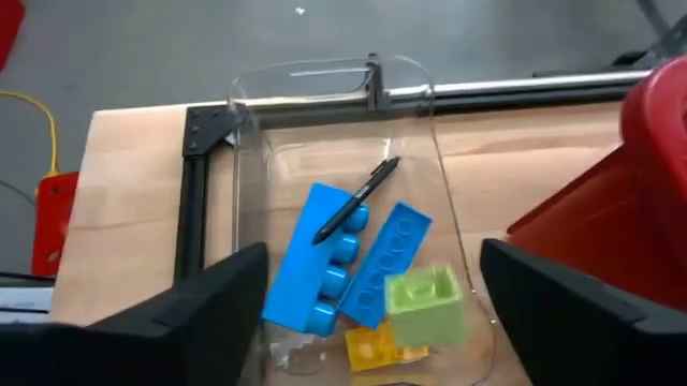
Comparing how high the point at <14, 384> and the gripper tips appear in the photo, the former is lower.
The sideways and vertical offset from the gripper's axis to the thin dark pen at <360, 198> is 2 millimetres right and 58 millimetres down.
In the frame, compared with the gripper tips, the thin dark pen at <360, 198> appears higher.
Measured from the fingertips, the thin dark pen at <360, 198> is 216 millimetres away.
